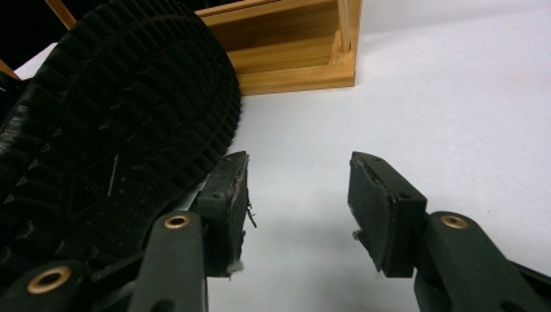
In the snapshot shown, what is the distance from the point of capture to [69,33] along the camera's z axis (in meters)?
0.119

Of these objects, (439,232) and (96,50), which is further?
(96,50)

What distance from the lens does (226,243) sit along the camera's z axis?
0.074 meters

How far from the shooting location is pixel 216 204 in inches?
2.82

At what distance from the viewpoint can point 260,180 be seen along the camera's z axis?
0.569ft

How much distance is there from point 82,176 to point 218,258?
0.082 m

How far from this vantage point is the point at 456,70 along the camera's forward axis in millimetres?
193

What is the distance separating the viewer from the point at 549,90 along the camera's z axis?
0.161 meters

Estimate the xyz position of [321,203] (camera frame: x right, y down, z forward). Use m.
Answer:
(0.025, 0.025, 0.150)

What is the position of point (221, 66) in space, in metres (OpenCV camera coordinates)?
(-0.038, -0.064, 0.203)

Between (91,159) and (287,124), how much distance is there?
0.122 m

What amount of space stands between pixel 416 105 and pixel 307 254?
11.9 centimetres

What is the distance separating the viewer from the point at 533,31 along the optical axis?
19.9 cm

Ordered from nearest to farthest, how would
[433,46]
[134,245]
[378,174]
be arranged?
[378,174] → [134,245] → [433,46]

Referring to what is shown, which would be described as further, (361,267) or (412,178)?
(412,178)

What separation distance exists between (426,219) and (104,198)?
0.128 metres

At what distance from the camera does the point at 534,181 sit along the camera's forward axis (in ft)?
0.419

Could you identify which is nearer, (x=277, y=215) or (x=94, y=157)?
(x=94, y=157)

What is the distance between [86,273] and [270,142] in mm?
147

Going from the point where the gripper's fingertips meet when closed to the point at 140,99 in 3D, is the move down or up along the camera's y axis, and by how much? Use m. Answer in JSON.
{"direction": "up", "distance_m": 0.035}

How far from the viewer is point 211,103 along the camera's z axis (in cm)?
18.6

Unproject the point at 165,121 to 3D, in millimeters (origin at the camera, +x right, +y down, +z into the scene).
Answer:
(-60, -19, 154)

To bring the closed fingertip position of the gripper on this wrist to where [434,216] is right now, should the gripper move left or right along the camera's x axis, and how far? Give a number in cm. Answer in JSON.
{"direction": "right", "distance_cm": 3.0}

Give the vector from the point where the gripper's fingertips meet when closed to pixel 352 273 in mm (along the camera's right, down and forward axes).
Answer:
(25, 45, 10)

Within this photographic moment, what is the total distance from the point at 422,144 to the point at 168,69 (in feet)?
0.488

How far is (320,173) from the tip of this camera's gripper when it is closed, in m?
0.055

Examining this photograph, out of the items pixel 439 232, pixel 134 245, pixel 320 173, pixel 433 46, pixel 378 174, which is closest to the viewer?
pixel 439 232
